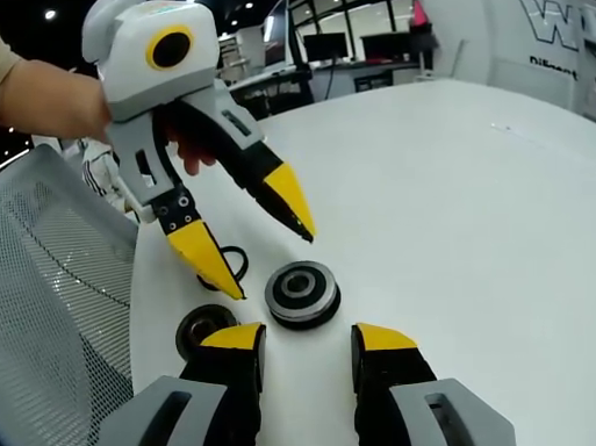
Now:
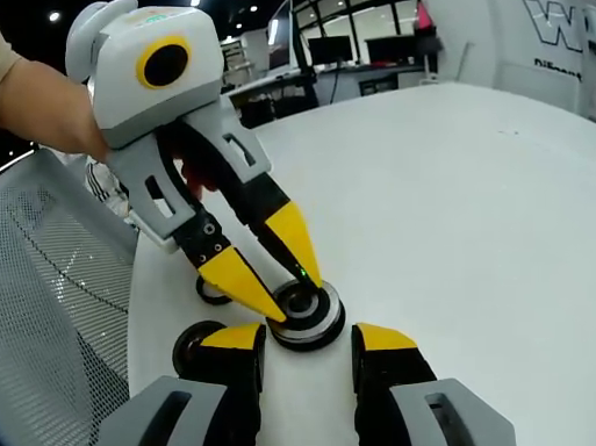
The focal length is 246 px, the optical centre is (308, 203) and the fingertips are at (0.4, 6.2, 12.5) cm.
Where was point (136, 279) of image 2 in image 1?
[137, 271]
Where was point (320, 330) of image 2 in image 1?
[316, 309]
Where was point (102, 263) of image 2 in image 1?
[103, 256]
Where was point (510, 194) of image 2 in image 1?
[502, 187]
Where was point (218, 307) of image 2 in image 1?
[215, 292]
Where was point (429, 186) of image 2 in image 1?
[421, 179]
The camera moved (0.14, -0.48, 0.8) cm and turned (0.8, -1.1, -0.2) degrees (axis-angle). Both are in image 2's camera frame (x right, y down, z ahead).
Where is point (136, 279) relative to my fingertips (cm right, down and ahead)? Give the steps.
Same point in image 1: (137, 271)
Lens distortion: too large to triangulate
Depth by eye ≈ 18.4 cm
Right of the camera ≈ -16.3 cm
Down from the camera ≈ 7.2 cm
From the fingertips = (right, down, depth) − fingertips = (-16.3, 7.2, 18.4) − (0.4, 6.2, 12.5) = (-16.7, 1.0, 5.9) cm
Between the fingers? no
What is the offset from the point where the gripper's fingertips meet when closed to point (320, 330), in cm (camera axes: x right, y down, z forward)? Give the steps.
Same point in image 1: (316, 309)
Lens distortion: too large to triangulate
Depth by eye ≈ 11.1 cm
Right of the camera ≈ 0.6 cm
Down from the camera ≈ 6.3 cm
From the fingertips = (right, down, depth) − fingertips = (0.6, 6.3, 11.1) − (0.4, 6.2, 12.5) = (0.2, 0.1, -1.4) cm
Between the fingers? yes
